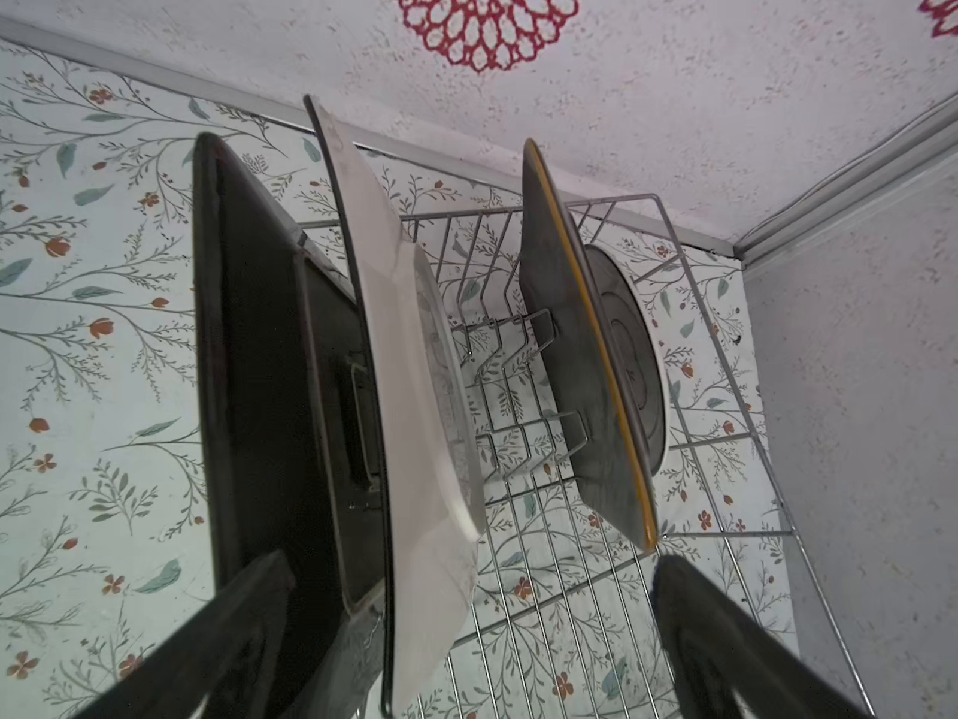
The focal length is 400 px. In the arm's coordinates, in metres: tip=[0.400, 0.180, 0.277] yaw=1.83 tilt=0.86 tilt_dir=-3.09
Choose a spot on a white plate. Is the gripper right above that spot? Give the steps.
White plate: at (400, 348)
Where the gripper would land: (432, 558)
Gap right in the picture ≈ -0.017 m
Gap up in the picture ≈ 0.070 m
Picture right, in the arm's axes = (cos(yaw), sin(yaw)) = (cos(1.83), sin(1.83)) = (-0.256, 0.967)
Picture up, in the arm's axes = (-sin(yaw), cos(yaw)) = (-0.967, -0.256)
Move = gap right × picture right + gap up × picture up = -0.017 × (-0.256, 0.967) + 0.070 × (-0.967, -0.256) = (-0.063, -0.034) m
New position = tip + move = (0.400, 0.180) + (-0.063, -0.034) = (0.337, 0.146) m
Distance to move = √((-0.063)² + (-0.034)²) = 0.072 m
Lined up (within 0.02 m)? 0.072 ≥ 0.02, so no
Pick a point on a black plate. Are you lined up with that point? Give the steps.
Black plate: at (264, 373)
Where the gripper would land: (432, 558)
Gap right in the picture ≈ -0.063 m
Gap up in the picture ≈ 0.058 m
Picture right, in the arm's axes = (cos(yaw), sin(yaw)) = (cos(1.83), sin(1.83)) = (-0.256, 0.967)
Picture up, in the arm's axes = (-sin(yaw), cos(yaw)) = (-0.967, -0.256)
Move = gap right × picture right + gap up × picture up = -0.063 × (-0.256, 0.967) + 0.058 × (-0.967, -0.256) = (-0.040, -0.076) m
New position = tip + move = (0.400, 0.180) + (-0.040, -0.076) = (0.360, 0.104) m
Distance to move = √((-0.040)² + (-0.076)²) = 0.086 m
Lined up (within 0.02 m)? 0.086 ≥ 0.02, so no
